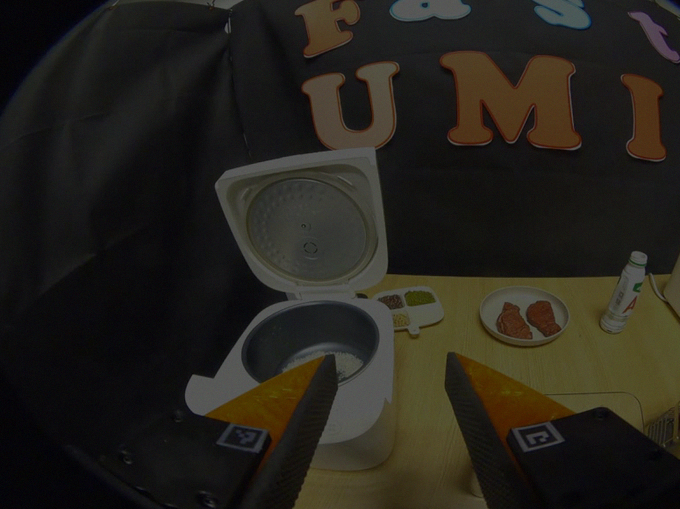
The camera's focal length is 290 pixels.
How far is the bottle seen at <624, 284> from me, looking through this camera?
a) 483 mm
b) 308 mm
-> b
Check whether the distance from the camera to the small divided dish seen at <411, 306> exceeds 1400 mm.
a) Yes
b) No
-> b
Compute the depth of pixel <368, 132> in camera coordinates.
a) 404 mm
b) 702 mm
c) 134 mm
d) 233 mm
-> b
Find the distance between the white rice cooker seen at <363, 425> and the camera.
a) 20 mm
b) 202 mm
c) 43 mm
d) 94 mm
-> b
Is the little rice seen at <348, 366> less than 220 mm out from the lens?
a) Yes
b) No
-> b
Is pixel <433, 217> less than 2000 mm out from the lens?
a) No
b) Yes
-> b
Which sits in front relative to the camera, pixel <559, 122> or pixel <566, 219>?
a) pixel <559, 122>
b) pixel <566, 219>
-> a
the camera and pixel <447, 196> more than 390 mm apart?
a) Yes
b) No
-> a
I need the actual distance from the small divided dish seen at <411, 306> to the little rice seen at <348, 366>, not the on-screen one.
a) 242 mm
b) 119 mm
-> a
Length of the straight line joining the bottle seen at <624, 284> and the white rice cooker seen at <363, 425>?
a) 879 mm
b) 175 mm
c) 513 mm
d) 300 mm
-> c
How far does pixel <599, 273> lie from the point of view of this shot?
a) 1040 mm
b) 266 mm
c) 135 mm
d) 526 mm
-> d
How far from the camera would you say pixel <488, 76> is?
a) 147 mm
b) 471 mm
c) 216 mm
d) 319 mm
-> b
